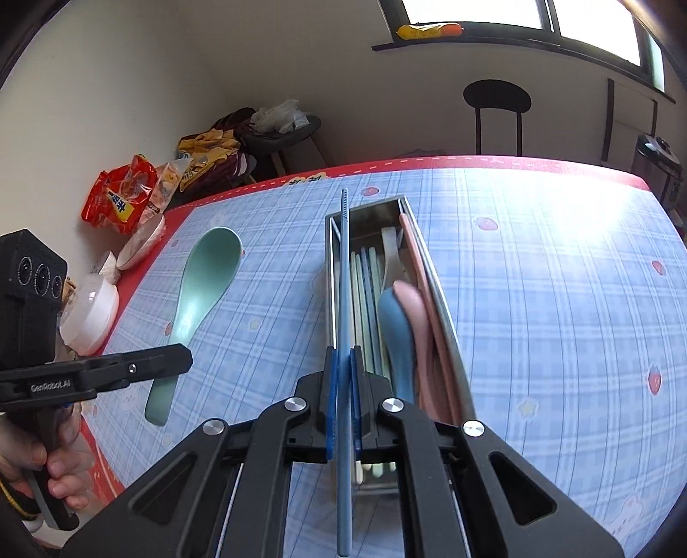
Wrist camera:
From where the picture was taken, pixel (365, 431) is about 0.072 m away.
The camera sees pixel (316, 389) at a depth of 0.091 m.
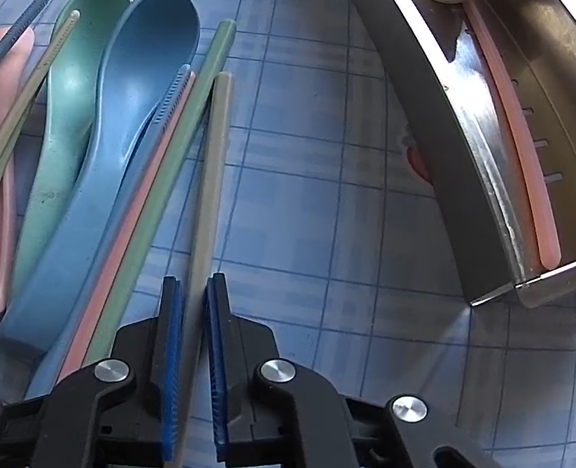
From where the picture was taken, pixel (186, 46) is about 0.151 m away.
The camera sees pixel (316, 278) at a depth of 0.137 m.
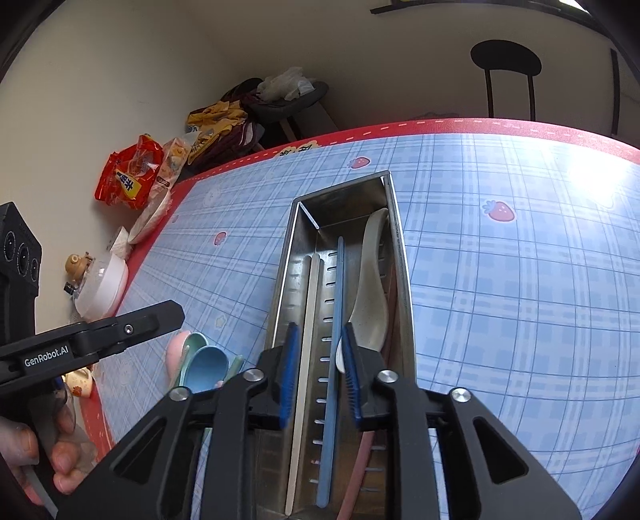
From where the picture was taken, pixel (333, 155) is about 0.328 m away.
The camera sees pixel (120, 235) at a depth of 0.559 m.
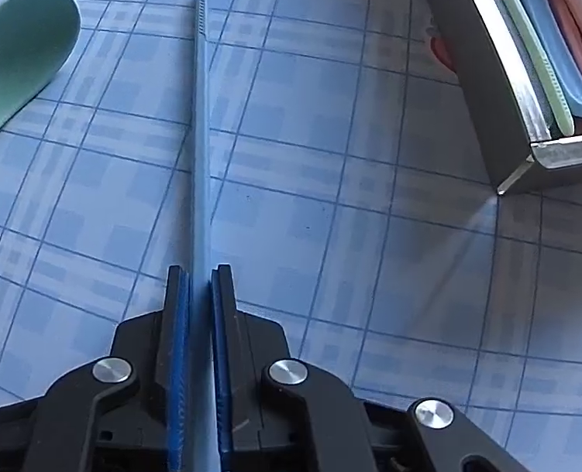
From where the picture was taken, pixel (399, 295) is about 0.134 m away.
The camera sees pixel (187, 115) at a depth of 0.149 m.
